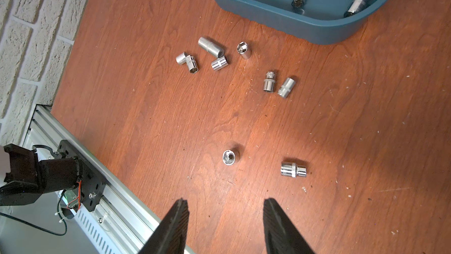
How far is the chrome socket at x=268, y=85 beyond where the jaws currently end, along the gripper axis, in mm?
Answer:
Roughly 159 mm.
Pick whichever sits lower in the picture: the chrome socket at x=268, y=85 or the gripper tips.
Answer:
In the picture, the gripper tips appear lower than the chrome socket at x=268, y=85.
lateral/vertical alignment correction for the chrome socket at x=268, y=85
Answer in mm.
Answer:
Translate 53 mm right and 17 mm up.
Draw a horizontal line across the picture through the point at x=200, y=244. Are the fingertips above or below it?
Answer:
The fingertips appear above the point at x=200, y=244 in the picture.
